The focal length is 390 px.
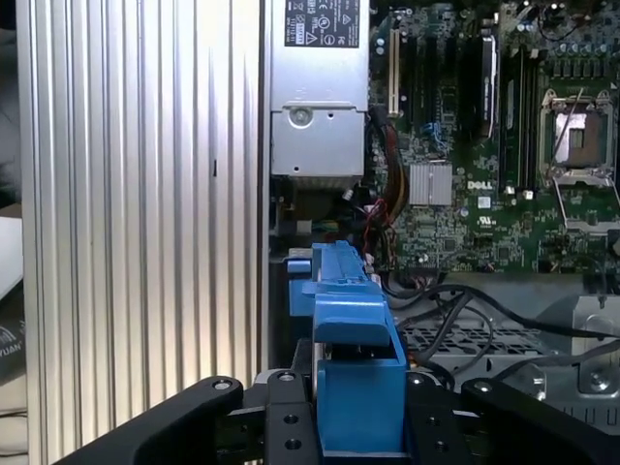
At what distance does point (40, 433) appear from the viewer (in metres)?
0.427

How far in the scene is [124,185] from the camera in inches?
16.58

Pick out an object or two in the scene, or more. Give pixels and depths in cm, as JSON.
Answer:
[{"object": "blue carrier", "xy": [354, 350], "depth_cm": 10.8}]

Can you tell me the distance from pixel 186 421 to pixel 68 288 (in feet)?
1.320

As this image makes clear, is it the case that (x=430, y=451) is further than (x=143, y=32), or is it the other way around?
(x=143, y=32)

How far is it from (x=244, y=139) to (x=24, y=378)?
0.402 metres

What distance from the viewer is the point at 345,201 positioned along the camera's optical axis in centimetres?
36.7

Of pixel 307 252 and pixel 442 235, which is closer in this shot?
pixel 307 252

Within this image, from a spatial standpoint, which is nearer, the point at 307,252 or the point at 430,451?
the point at 430,451

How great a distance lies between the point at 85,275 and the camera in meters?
0.420

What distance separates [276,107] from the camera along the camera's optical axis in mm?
256

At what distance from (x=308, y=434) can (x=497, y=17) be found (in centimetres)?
37.3

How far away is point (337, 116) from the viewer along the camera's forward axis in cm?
25.8

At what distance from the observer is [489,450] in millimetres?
107

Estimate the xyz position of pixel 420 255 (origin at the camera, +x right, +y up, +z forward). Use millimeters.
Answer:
(118, -19, 404)

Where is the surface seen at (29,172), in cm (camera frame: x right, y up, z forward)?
(-30.7, 7.1, 41.6)

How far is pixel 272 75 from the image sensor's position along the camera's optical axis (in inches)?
10.02

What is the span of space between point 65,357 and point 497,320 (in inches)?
18.79
